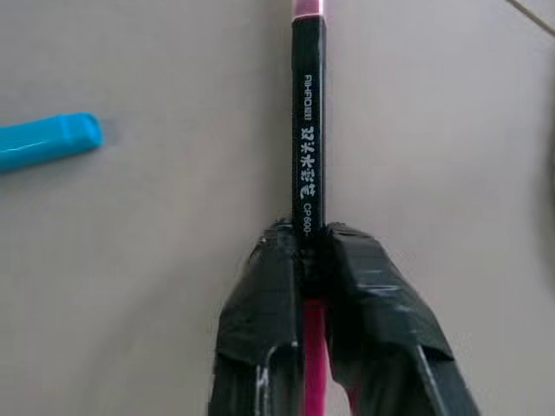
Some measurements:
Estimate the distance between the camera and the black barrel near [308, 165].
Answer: 9.2 cm
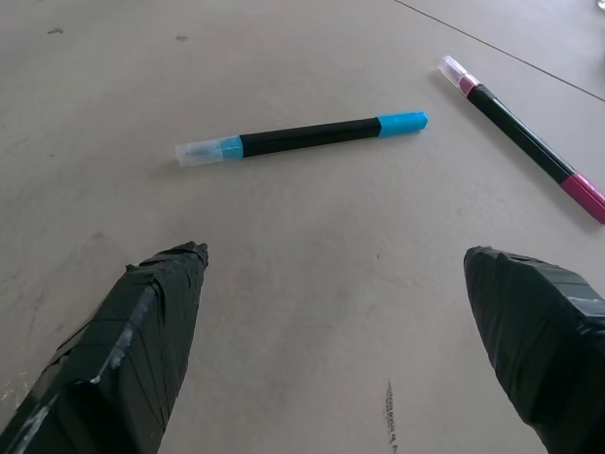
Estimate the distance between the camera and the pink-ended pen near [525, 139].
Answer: 22.5 cm
